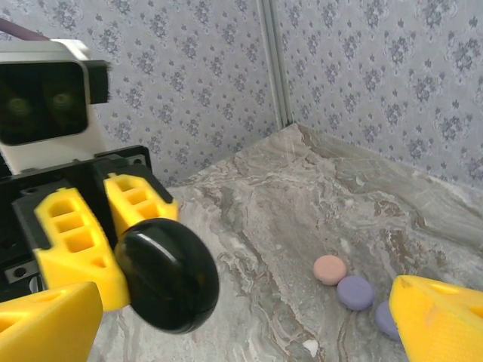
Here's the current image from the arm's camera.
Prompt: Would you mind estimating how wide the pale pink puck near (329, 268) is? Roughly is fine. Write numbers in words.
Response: forty-six millimetres

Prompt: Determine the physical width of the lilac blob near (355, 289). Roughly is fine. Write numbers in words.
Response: forty-eight millimetres

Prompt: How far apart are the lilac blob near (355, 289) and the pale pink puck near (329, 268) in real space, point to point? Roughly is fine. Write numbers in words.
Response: fifty millimetres

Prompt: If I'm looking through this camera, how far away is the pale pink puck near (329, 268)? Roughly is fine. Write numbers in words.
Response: four hundred fifty millimetres

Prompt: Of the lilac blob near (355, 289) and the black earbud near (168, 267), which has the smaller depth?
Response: the black earbud

